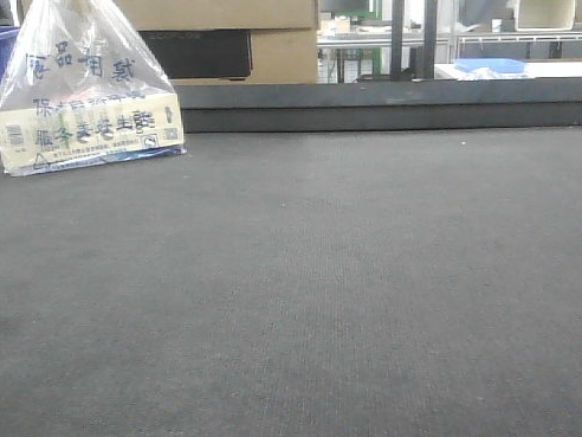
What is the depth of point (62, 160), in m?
0.791
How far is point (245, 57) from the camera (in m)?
1.004
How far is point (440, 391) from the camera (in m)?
0.318
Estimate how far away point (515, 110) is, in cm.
98.1
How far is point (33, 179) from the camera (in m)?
0.769
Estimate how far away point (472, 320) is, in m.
0.392
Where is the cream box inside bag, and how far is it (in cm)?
(84, 133), 79.4 cm
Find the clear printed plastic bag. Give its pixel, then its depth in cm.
(62, 102), 76.6 cm
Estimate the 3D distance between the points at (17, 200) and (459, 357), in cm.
57.0
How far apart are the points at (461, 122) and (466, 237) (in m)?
0.518
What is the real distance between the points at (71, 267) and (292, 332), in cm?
21.9
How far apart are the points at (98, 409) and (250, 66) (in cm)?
82.8
